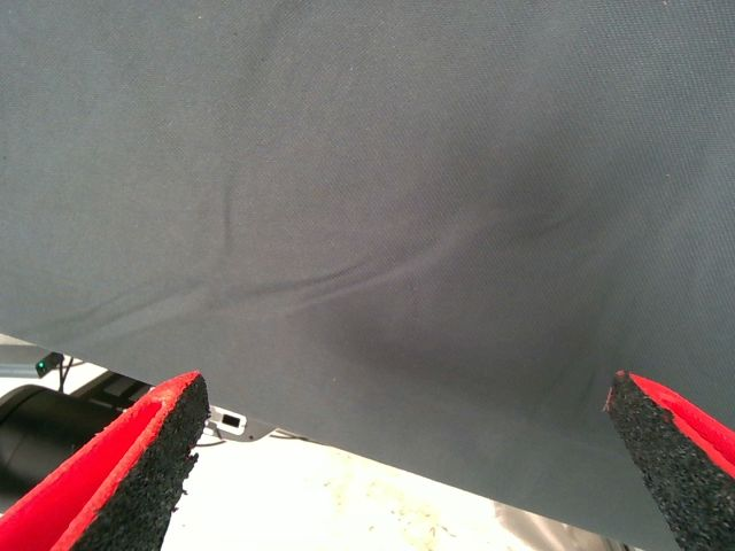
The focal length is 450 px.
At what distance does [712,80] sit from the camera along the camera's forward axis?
0.441ft

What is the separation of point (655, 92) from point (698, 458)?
116mm

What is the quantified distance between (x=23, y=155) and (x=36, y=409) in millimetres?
419

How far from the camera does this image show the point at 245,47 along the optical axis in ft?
0.47

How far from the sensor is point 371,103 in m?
0.15

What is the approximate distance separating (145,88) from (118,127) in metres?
0.02

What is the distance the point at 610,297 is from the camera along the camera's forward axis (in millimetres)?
166

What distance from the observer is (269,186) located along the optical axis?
0.529 feet

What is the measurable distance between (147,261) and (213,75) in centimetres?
7.8

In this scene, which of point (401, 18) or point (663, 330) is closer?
point (401, 18)

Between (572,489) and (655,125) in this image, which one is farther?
(572,489)

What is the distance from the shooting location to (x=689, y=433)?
0.246ft

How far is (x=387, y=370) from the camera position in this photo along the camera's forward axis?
0.622 ft

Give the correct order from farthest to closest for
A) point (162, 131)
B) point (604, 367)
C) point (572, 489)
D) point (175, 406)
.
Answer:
point (572, 489) → point (604, 367) → point (162, 131) → point (175, 406)

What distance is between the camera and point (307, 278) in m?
0.17

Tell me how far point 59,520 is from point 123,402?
647 mm

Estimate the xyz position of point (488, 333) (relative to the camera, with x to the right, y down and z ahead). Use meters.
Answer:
(0.047, 0.020, 0.177)

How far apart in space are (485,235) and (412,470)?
12.0 cm

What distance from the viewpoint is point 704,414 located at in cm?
7.9

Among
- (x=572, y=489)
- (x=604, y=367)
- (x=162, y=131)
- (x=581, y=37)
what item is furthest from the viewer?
(x=572, y=489)

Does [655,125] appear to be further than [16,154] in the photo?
No

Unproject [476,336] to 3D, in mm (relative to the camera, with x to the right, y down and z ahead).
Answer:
(42, 21, 179)

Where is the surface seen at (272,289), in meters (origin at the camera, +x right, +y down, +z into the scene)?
(-0.040, 0.002, 0.179)
